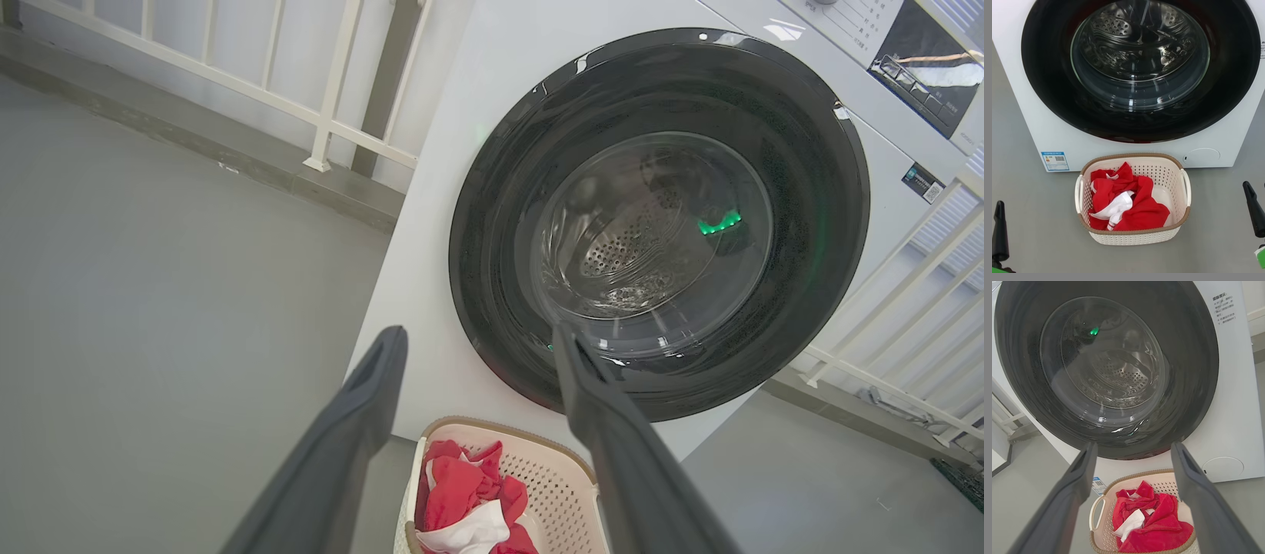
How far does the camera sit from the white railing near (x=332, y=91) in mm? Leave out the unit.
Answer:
1027
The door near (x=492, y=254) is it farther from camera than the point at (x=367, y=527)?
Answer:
No
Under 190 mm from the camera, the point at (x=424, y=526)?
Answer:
No
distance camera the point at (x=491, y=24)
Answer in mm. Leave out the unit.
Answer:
336
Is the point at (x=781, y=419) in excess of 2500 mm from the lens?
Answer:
No
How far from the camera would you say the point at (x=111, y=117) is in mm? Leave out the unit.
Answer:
1006
